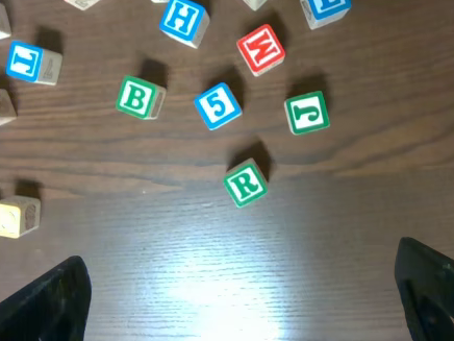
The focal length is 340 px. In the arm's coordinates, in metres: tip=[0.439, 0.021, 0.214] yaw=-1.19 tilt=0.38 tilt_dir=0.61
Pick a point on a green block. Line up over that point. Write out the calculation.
Green block: at (245, 180)
Where the gripper would land: (252, 179)
Gap right in the image ≈ -0.006 m
Gap up in the image ≈ -0.002 m
Image right, in the arm's axes = (cos(yaw), sin(yaw)) = (cos(-1.19), sin(-1.19)) = (0.372, -0.928)
Image up, in the arm's axes = (-sin(yaw), cos(yaw)) = (0.928, 0.372)
Move = gap right × image right + gap up × image up = -0.006 × (0.372, -0.928) + (-0.002) × (0.928, 0.372) = (-0.004, 0.005) m
New position = tip + move = (0.439, 0.021) + (-0.004, 0.005) = (0.435, 0.026) m
Distance to move = √((-0.004)² + 0.005²) = 0.006 m
Lined up to begin with (within 0.02 m)? 0.006 < 0.02, so yes
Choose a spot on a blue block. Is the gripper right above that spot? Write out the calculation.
Blue block: at (217, 104)
Where the gripper would land: (252, 179)
Gap right in the image ≈ -0.029 m
Gap up in the image ≈ 0.062 m
Image right, in the arm's axes = (cos(yaw), sin(yaw)) = (cos(-1.19), sin(-1.19)) = (0.372, -0.928)
Image up, in the arm's axes = (-sin(yaw), cos(yaw)) = (0.928, 0.372)
Move = gap right × image right + gap up × image up = -0.029 × (0.372, -0.928) + 0.062 × (0.928, 0.372) = (0.047, 0.050) m
New position = tip + move = (0.439, 0.021) + (0.047, 0.050) = (0.486, 0.071) m
Distance to move = √(0.047² + 0.050²) = 0.069 m
Lined up (within 0.02 m)? 0.069 ≥ 0.02, so no
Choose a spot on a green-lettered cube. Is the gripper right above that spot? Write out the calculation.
Green-lettered cube: at (143, 94)
Where the gripper would land: (252, 179)
Gap right in the image ≈ -0.092 m
Gap up in the image ≈ 0.071 m
Image right, in the arm's axes = (cos(yaw), sin(yaw)) = (cos(-1.19), sin(-1.19)) = (0.372, -0.928)
Image up, in the arm's axes = (-sin(yaw), cos(yaw)) = (0.928, 0.372)
Move = gap right × image right + gap up × image up = -0.092 × (0.372, -0.928) + 0.071 × (0.928, 0.372) = (0.032, 0.112) m
New position = tip + move = (0.439, 0.021) + (0.032, 0.112) = (0.471, 0.133) m
Distance to move = √(0.032² + 0.112²) = 0.116 m
Lined up (within 0.02 m)? 0.116 ≥ 0.02, so no
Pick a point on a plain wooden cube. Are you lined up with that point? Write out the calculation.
Plain wooden cube: at (16, 211)
Where the gripper would land: (252, 179)
Gap right in the image ≈ -0.217 m
Gap up in the image ≈ -0.034 m
Image right, in the arm's axes = (cos(yaw), sin(yaw)) = (cos(-1.19), sin(-1.19)) = (0.372, -0.928)
Image up, in the arm's axes = (-sin(yaw), cos(yaw)) = (0.928, 0.372)
Move = gap right × image right + gap up × image up = -0.217 × (0.372, -0.928) + (-0.034) × (0.928, 0.372) = (-0.112, 0.189) m
New position = tip + move = (0.439, 0.021) + (-0.112, 0.189) = (0.327, 0.210) m
Distance to move = √((-0.112)² + 0.189²) = 0.220 m
Lined up (within 0.02 m)? 0.220 ≥ 0.02, so no
